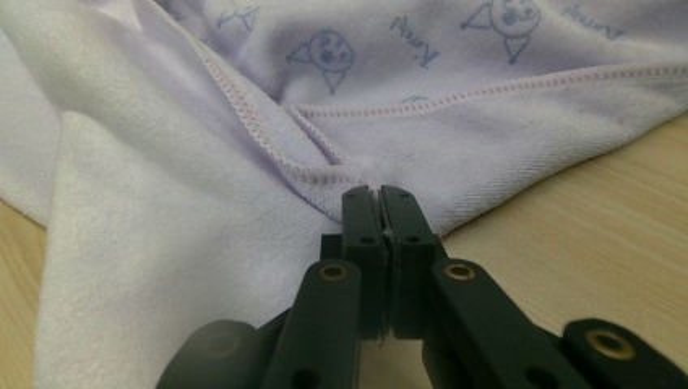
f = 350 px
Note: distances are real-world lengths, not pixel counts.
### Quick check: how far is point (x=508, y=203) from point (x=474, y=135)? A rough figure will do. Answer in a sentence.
The actual distance between point (x=508, y=203) and point (x=474, y=135) is close to 0.03 meters.

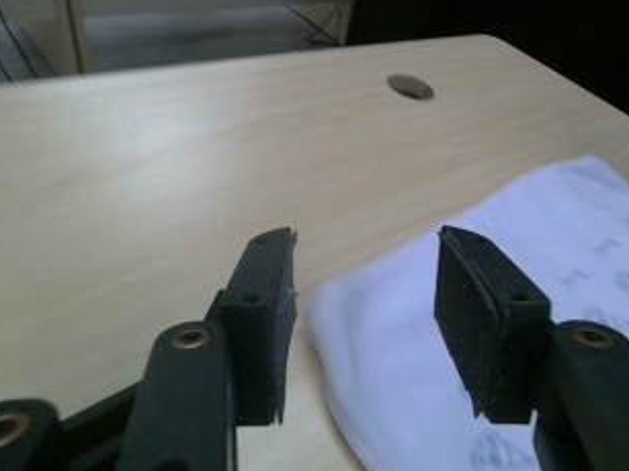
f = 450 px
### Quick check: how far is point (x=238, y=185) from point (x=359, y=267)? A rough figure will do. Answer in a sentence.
The actual distance between point (x=238, y=185) and point (x=359, y=267) is close to 0.10 meters.

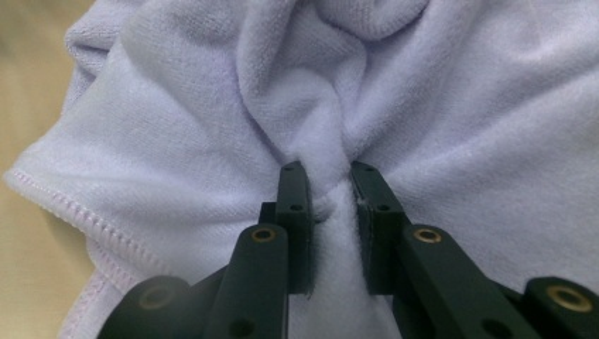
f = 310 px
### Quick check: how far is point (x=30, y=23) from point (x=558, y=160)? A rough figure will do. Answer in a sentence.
The actual distance between point (x=30, y=23) and point (x=558, y=160) is close to 0.35 meters.

